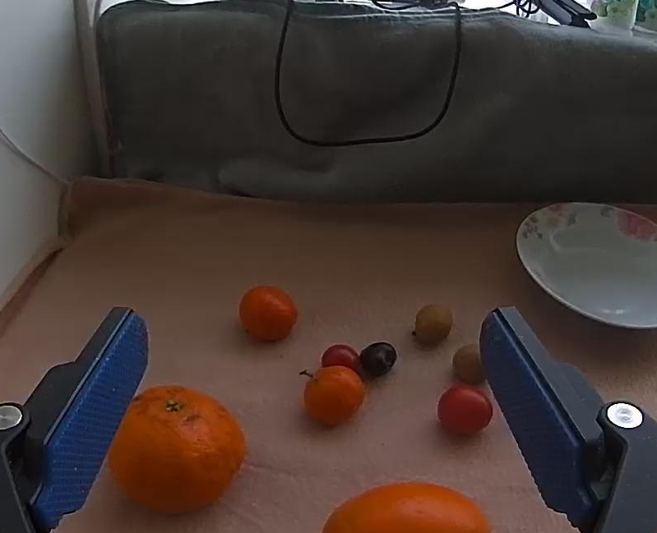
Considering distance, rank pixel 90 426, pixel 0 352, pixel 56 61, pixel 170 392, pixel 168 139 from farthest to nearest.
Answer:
pixel 168 139
pixel 56 61
pixel 0 352
pixel 170 392
pixel 90 426

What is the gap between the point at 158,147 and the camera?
1.563ft

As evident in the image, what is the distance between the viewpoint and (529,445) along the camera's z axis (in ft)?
0.29

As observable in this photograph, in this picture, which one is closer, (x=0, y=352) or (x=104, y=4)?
(x=0, y=352)

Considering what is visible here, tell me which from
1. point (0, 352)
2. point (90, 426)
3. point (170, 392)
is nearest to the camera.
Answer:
point (90, 426)

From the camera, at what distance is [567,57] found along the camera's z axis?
1.285 feet

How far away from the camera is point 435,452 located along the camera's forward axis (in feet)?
0.94

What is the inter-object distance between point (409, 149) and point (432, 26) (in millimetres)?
113

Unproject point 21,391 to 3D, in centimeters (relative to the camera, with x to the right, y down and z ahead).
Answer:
(-20.8, 9.5, 29.7)

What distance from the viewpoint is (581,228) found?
0.45m

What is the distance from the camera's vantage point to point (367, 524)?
196mm

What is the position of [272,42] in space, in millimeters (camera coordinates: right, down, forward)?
(-48, -193, 405)

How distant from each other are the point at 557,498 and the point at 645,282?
402mm

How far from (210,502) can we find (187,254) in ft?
0.80

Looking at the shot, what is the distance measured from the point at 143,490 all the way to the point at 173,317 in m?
0.17

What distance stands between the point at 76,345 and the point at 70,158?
0.21 meters

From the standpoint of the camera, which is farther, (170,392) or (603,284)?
(603,284)

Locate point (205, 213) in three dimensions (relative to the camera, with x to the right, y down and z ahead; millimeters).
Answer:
(-119, -49, 480)

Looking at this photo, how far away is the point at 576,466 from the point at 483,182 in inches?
16.24

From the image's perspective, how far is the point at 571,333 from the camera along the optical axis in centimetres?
36.1

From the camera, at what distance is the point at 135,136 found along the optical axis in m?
0.47

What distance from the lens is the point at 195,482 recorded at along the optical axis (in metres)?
0.23

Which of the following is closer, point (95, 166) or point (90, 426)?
point (90, 426)
